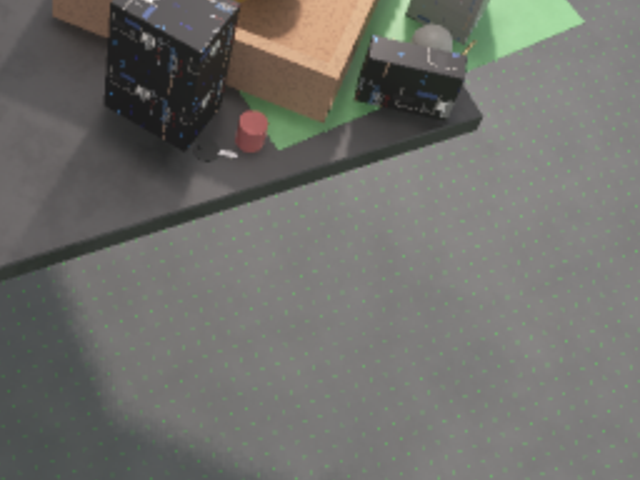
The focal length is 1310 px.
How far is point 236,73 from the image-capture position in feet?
4.240

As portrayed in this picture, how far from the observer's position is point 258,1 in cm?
136.9

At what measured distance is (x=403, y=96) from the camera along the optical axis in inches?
51.63

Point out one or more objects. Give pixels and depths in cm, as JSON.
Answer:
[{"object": "box", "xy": [411, 78], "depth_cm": 128.6}]

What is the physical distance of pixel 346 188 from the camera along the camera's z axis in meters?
2.147

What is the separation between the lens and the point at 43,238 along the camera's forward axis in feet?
3.914

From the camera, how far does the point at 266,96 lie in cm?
130.6

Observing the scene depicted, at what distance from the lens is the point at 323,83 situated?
4.131 feet

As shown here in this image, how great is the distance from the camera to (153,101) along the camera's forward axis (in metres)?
1.224
